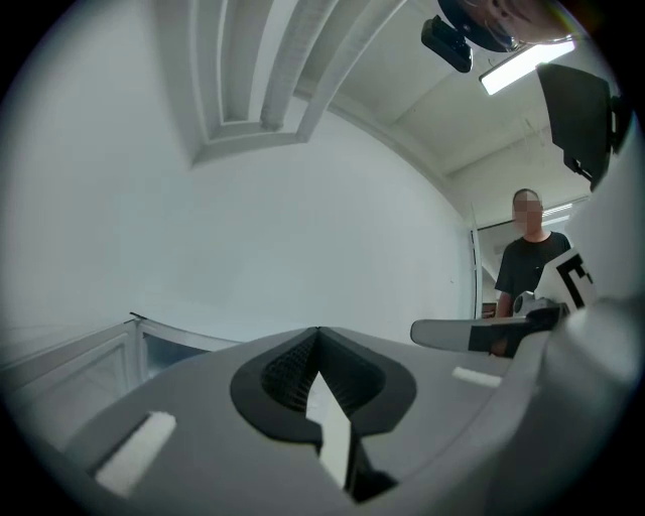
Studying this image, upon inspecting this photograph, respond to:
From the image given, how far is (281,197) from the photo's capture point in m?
0.789

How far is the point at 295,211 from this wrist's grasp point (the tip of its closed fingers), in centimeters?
76.5

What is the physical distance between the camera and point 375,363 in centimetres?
5.9

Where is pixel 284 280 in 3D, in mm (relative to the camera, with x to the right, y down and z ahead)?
(-175, 121, 702)

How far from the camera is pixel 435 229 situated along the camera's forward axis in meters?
1.347

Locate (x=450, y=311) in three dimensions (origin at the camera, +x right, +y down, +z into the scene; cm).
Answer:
(128.0, 56.4, 118.5)

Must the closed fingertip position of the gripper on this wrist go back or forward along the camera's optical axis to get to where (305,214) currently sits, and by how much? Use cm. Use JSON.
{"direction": "forward", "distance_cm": 70.9}

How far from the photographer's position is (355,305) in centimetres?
81.5

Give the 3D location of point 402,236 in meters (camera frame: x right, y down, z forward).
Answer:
(0.624, -0.145, 1.088)

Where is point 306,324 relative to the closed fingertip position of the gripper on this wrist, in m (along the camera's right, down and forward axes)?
(-0.079, 0.280, 0.583)

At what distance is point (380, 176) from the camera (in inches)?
45.90

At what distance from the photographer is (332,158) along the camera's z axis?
1.004m

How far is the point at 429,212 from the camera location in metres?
1.376

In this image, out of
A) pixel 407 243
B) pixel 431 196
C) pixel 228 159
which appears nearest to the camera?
pixel 228 159

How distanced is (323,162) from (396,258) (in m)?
0.849

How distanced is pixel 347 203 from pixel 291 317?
0.753 meters

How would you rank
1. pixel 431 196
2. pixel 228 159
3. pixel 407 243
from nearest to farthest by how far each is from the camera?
pixel 228 159
pixel 407 243
pixel 431 196

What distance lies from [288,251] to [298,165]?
22.41 inches

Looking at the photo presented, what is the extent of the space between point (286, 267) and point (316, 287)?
0.182 meters

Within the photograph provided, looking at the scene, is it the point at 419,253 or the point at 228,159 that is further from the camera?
the point at 419,253

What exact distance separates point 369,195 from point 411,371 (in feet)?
3.797

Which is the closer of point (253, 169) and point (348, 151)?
point (253, 169)

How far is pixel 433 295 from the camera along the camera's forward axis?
1.109 m

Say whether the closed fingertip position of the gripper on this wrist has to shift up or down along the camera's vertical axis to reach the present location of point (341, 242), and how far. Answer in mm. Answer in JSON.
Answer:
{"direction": "up", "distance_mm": 127}

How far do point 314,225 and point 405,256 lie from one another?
72.6 centimetres

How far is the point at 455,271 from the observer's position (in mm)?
1351
